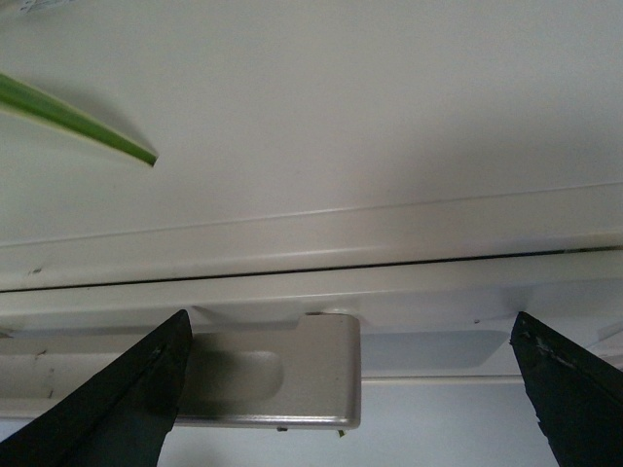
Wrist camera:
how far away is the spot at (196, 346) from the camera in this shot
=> Close to 4.0 inches.
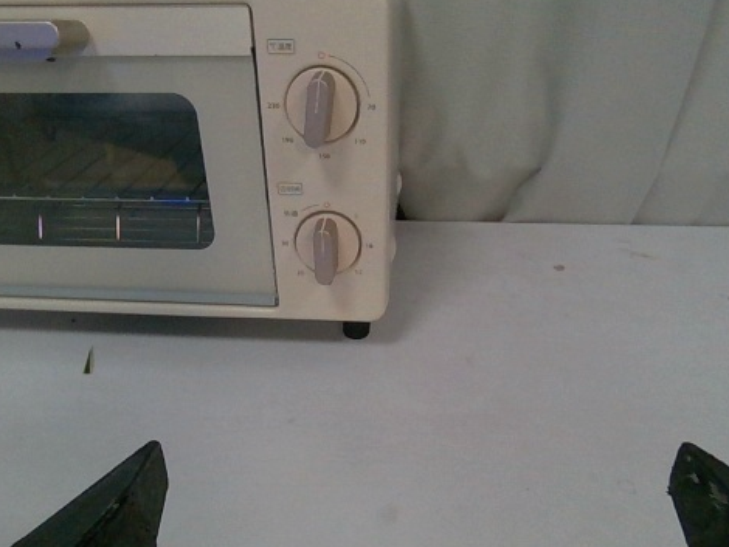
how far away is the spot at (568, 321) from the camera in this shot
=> Close to 16.8 inches.
